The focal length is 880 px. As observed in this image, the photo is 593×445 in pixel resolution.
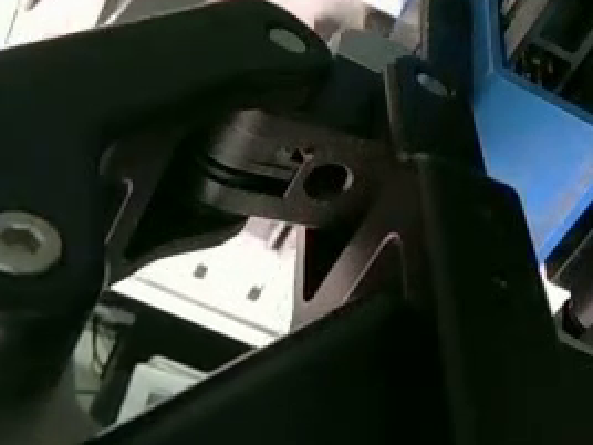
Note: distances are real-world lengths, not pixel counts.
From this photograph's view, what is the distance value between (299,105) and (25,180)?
0.04 metres

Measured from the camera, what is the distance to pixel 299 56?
11.0cm

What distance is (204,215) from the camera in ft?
0.37

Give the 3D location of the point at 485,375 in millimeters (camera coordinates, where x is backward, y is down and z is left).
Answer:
(-75, 13, -16)

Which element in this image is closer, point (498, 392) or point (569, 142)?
point (498, 392)

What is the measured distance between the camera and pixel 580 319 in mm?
128

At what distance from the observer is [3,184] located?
79 mm

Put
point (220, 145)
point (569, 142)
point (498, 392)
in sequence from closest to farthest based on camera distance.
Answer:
point (498, 392) → point (220, 145) → point (569, 142)

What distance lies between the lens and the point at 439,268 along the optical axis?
8.4 cm

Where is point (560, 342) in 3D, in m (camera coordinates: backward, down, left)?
(-0.083, 0.012, -0.025)

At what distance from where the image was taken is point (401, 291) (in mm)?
90

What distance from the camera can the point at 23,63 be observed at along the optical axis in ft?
0.30

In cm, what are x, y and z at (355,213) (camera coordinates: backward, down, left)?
(-11.6, -0.1, -0.8)

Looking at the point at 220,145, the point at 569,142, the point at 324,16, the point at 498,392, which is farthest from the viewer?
the point at 324,16

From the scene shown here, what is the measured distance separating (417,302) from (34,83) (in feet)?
0.14

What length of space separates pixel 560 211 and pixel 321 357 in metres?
0.07

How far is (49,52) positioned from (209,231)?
0.03 meters

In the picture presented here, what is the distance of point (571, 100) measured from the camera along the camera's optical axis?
0.442ft

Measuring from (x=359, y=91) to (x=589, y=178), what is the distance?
0.137 feet

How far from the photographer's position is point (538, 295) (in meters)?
0.09

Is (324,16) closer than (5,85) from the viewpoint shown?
No
